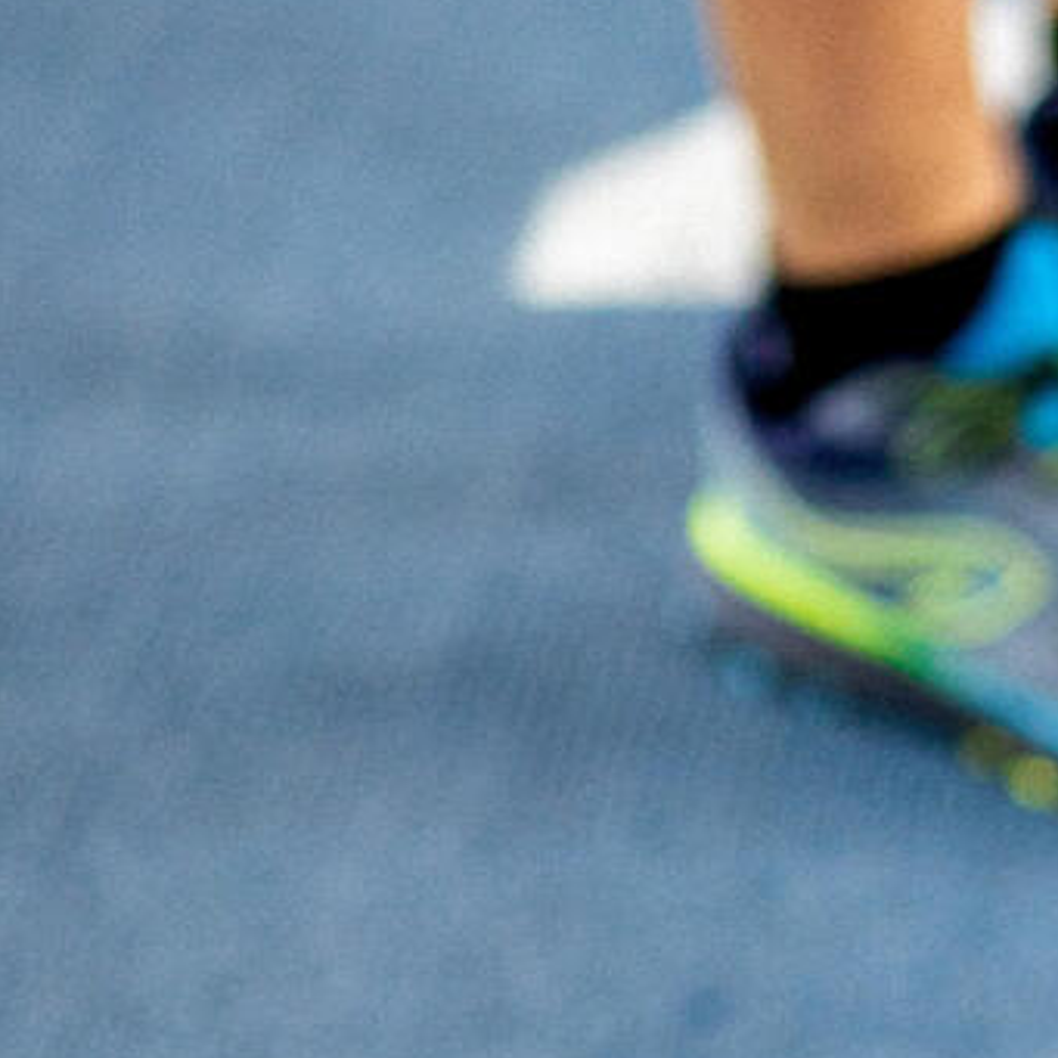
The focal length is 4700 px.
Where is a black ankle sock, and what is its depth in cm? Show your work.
Pixel: (857, 324)
Edge pixels: (736, 373), (1016, 224)
Size in pixels = sqrt((1016 - 736)**2 + (373 - 224)**2) = 317 px
Real size ~ 9.2 cm
Depth = focal length * real size / size in pixels = 4700 * 9.2 / 317 = 136.4 cm
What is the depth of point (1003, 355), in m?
1.374
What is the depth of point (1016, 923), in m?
1.336
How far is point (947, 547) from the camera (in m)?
1.380
